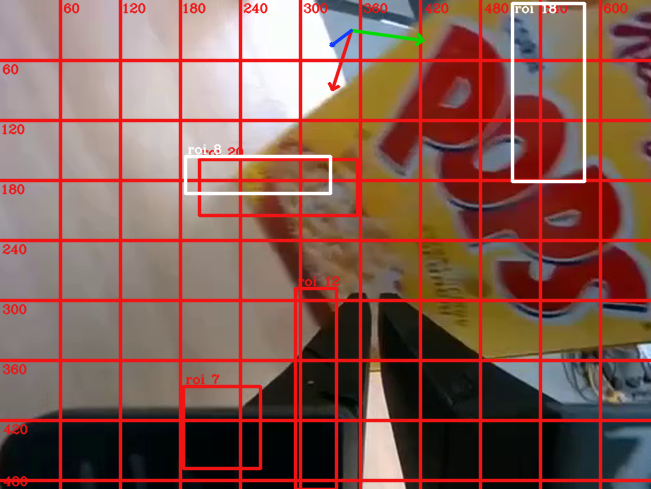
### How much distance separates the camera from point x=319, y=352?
7.3 centimeters

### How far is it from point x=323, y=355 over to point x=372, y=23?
208.3 centimeters

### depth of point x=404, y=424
8.1 centimeters

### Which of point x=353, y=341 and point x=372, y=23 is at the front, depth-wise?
Point x=353, y=341

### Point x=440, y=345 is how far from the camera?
7.6 centimeters

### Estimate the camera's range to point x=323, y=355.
7.3 centimeters

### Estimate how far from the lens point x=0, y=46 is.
13.6 centimeters

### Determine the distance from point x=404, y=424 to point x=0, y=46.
15.6 centimeters

